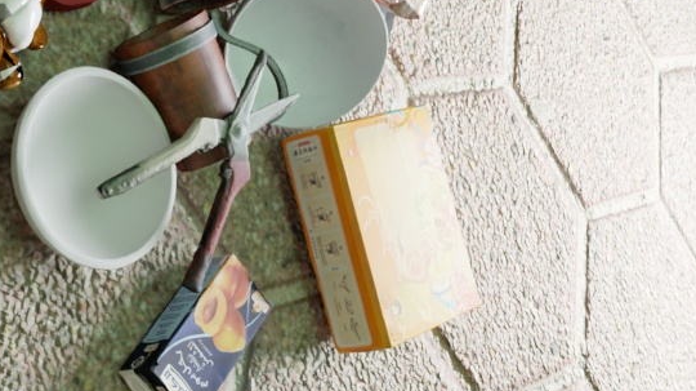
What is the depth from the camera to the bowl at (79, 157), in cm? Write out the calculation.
Opposite edges: (94, 66), (94, 269)
Actual span across the view ≈ 15.1 cm
Span in pixels = 269 − 66 = 203 px
Focal length ≈ 1180 px
Distance from the camera = focal length × actual span ÷ span in pixels = 1180 × 15.1 ÷ 203 = 87.8 cm
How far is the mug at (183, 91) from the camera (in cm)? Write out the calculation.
Opposite edges: (157, 24), (224, 158)
Actual span across the view ≈ 12.1 cm
Span in pixels = √((224 − 157)² + (158 − 24)²) = 150 px
Distance from the camera = focal length × actual span ÷ span in pixels = 1180 × 12.1 ÷ 150 = 95.2 cm
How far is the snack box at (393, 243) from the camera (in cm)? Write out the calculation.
Opposite edges: (354, 120), (410, 339)
Actual span across the view ≈ 20.4 cm
Span in pixels = √((410 − 354)² + (339 − 120)²) = 226 px
Distance from the camera = focal length × actual span ÷ span in pixels = 1180 × 20.4 ÷ 226 = 106.5 cm
